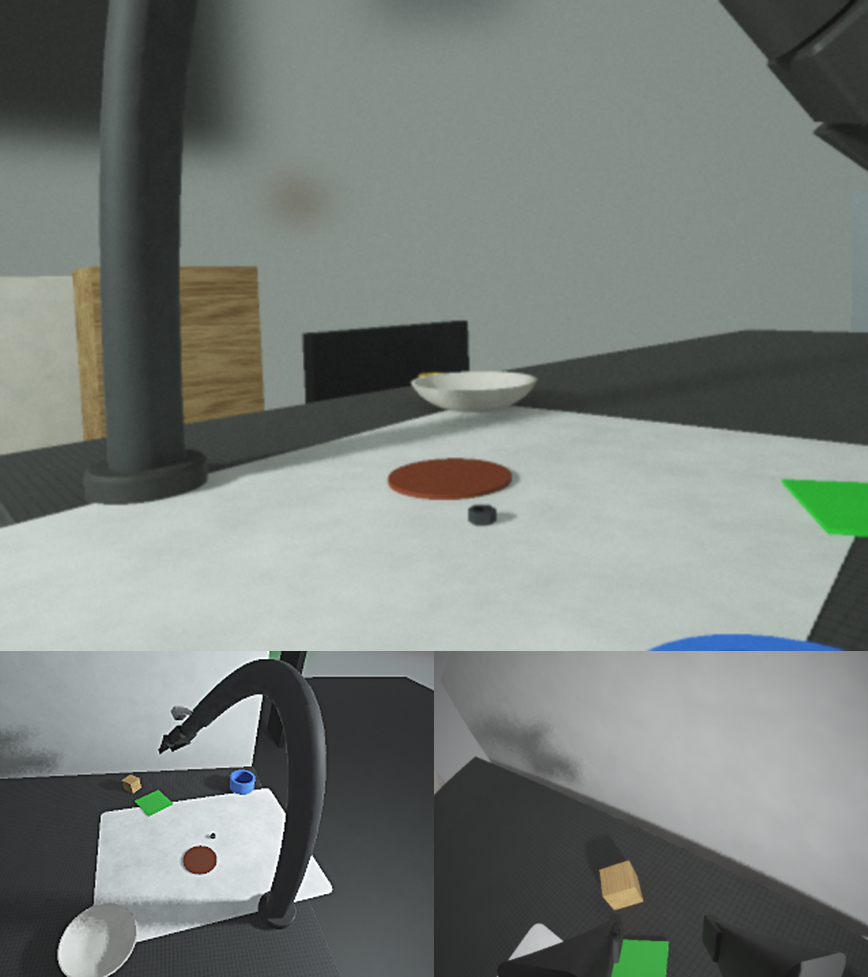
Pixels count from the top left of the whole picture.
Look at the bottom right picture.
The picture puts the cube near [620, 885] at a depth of 29.5 centimeters.
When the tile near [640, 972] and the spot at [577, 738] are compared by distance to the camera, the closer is the tile near [640, 972].
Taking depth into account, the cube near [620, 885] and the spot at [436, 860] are 65.8 centimeters apart.
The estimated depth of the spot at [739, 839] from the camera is 36.0 centimeters.
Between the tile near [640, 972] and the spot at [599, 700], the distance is 37.7 centimeters.
